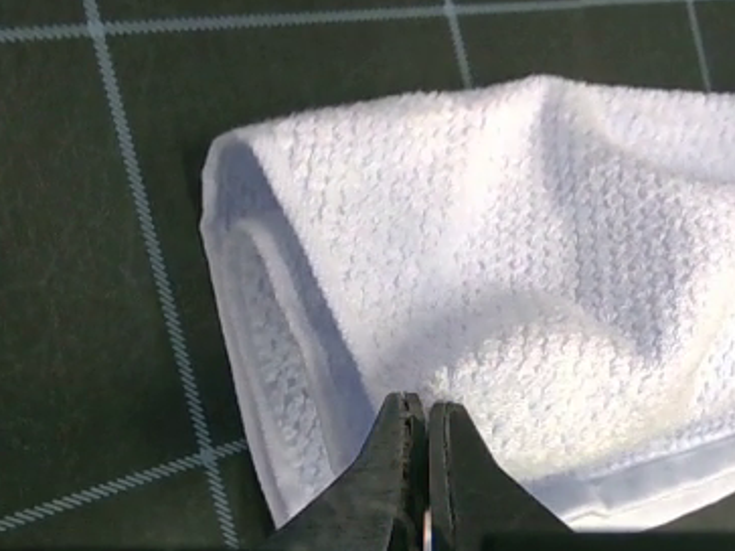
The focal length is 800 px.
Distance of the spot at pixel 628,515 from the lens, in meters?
0.228 m
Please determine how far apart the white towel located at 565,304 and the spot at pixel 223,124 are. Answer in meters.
0.100 m
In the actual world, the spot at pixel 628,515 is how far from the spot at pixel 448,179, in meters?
0.117 m
